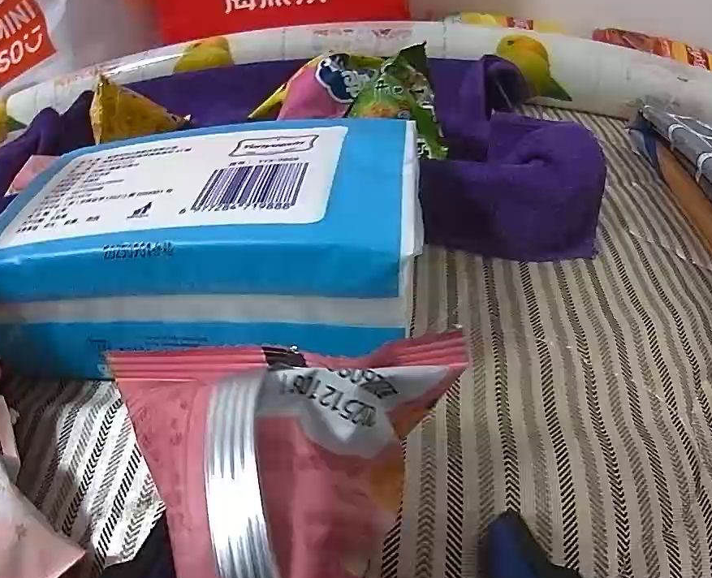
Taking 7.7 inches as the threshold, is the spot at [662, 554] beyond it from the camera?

No

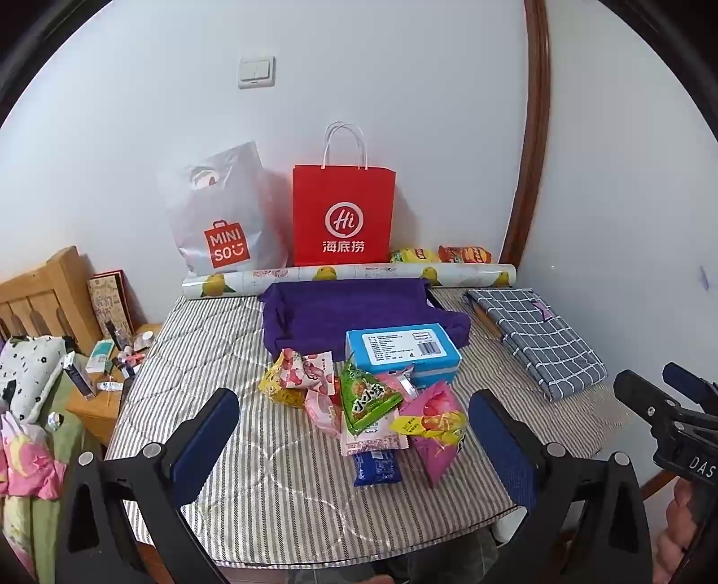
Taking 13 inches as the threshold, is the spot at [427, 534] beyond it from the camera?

No

